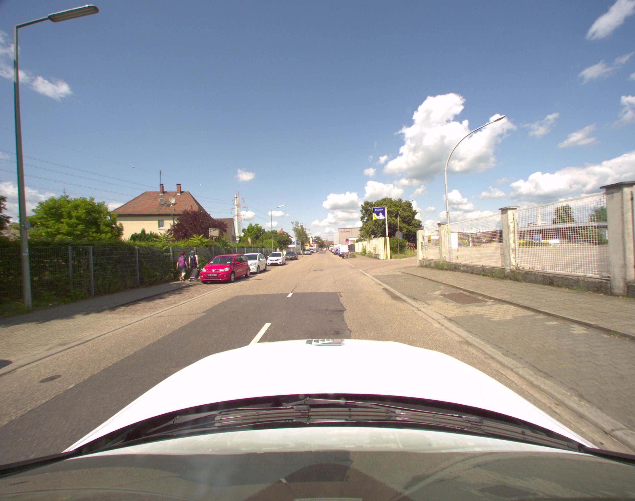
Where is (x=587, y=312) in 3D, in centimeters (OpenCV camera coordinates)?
(484, 115, 433)

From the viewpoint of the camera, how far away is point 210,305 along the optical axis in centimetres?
728

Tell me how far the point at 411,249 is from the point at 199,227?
29.6 meters

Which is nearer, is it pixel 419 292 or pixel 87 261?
pixel 419 292

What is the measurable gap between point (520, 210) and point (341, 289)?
6.43m

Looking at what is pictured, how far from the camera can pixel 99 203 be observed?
25.5 m

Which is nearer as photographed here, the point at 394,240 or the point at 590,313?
the point at 590,313

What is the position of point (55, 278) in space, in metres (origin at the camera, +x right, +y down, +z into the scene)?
(-9.92, 1.10, 8.86)

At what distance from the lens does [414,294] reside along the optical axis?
761cm

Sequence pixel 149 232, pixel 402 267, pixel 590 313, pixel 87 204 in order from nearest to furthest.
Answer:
pixel 590 313 → pixel 402 267 → pixel 87 204 → pixel 149 232

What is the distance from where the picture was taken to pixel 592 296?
5.25 metres

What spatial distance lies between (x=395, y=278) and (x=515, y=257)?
4424 millimetres

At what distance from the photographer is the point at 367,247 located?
117 feet

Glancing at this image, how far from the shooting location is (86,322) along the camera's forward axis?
6133 mm

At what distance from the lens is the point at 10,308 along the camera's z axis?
701 cm

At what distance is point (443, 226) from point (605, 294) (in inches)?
298

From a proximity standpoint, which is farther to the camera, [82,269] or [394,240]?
[394,240]

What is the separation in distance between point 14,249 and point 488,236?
17.0m

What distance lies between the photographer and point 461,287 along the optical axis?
7618 millimetres

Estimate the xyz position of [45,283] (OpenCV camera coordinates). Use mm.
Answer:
(-10084, 1229, 8672)

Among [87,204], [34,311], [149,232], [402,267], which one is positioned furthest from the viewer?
[149,232]

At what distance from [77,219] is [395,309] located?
30848mm

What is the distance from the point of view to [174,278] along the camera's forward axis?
13.9 meters
